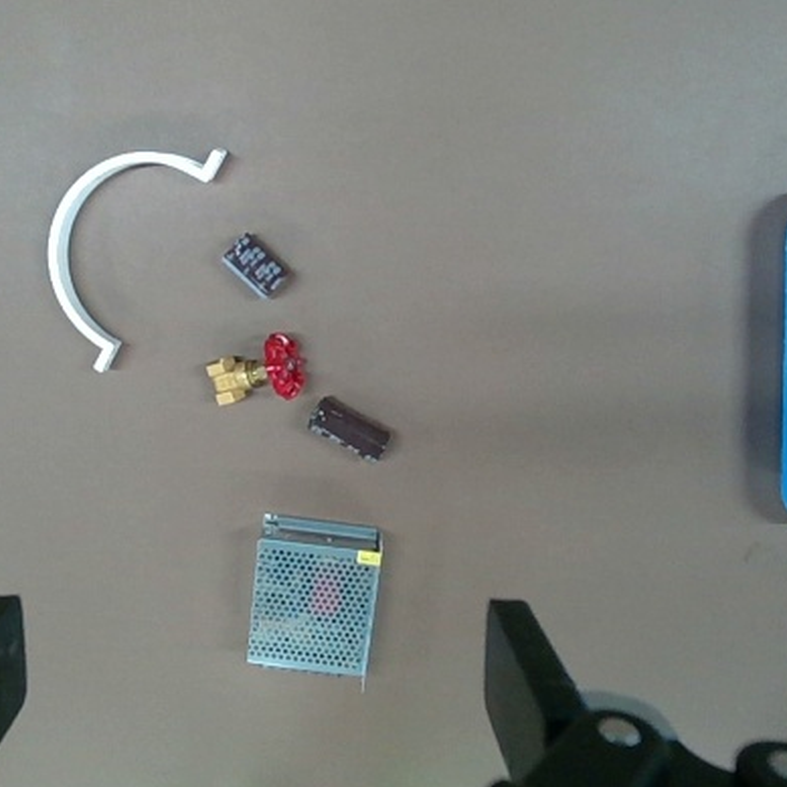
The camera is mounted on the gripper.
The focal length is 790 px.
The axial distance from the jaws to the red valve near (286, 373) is 0.43m.
